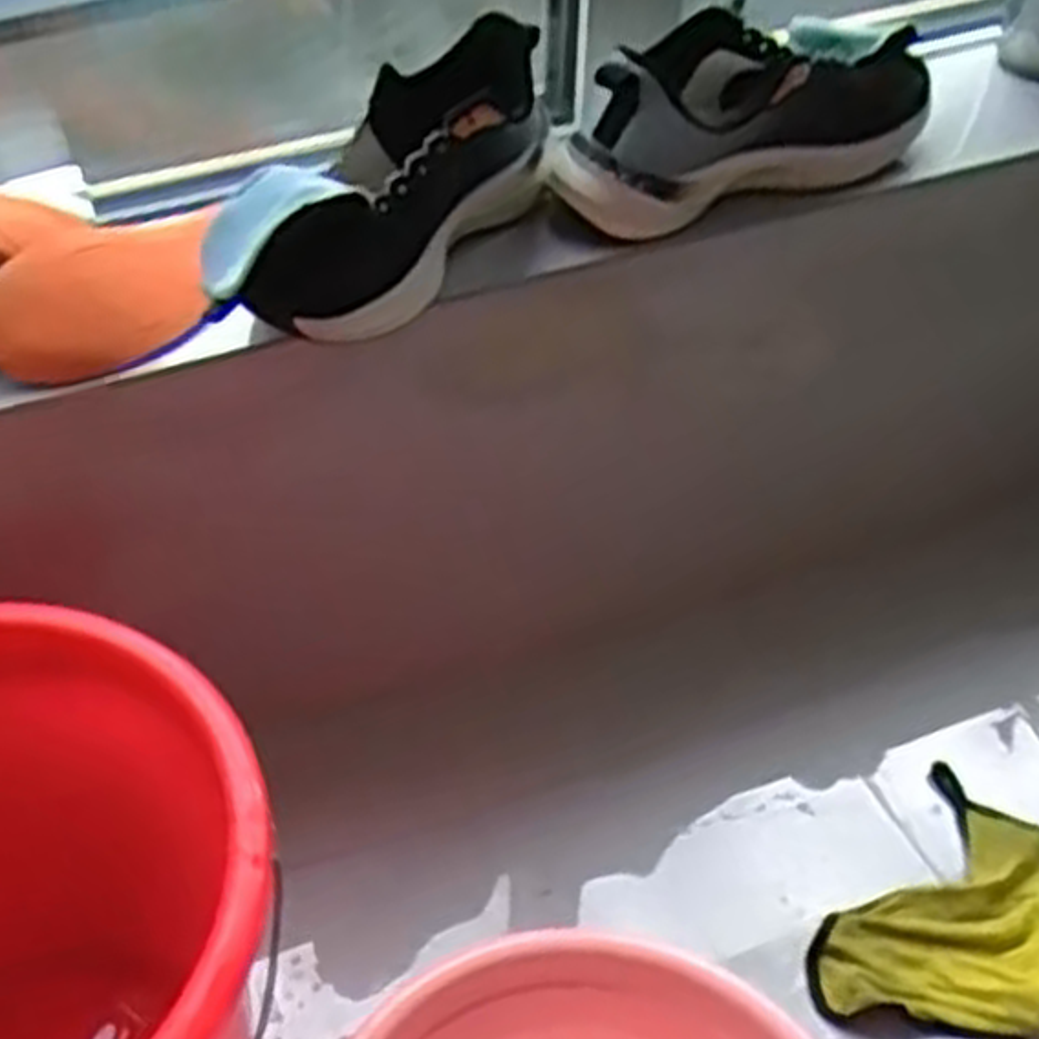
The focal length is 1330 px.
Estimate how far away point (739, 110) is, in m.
0.841
